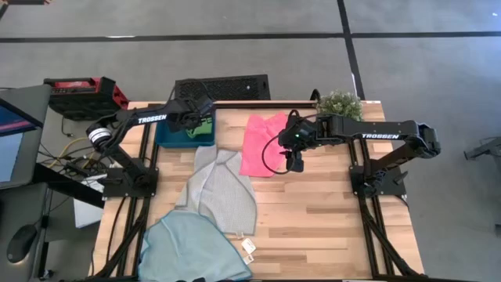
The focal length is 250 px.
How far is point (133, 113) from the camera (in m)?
0.714
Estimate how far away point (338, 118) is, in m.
0.684
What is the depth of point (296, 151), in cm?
81.8
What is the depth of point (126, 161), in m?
0.826
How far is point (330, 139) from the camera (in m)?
0.675
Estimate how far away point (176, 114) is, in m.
0.797
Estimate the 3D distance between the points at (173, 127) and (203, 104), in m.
0.188
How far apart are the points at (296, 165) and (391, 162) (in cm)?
30.8
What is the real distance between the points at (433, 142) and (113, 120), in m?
0.892
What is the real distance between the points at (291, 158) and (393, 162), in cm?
32.7
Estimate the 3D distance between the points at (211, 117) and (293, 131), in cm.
41.6
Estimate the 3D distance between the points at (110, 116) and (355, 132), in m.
0.676
